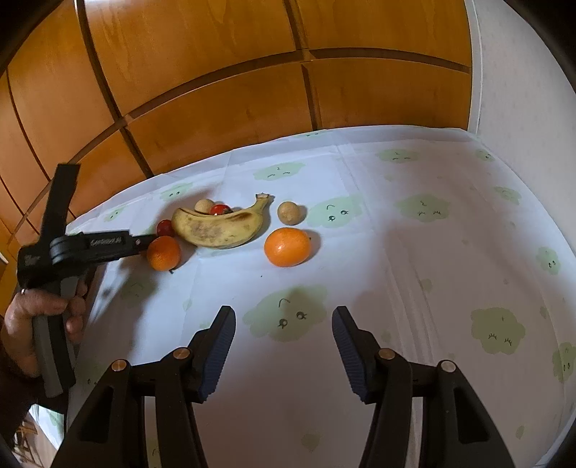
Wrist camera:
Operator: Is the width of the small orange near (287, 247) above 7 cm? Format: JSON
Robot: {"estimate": false}
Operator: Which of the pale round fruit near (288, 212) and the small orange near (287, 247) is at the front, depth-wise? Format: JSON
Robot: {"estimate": "small orange"}
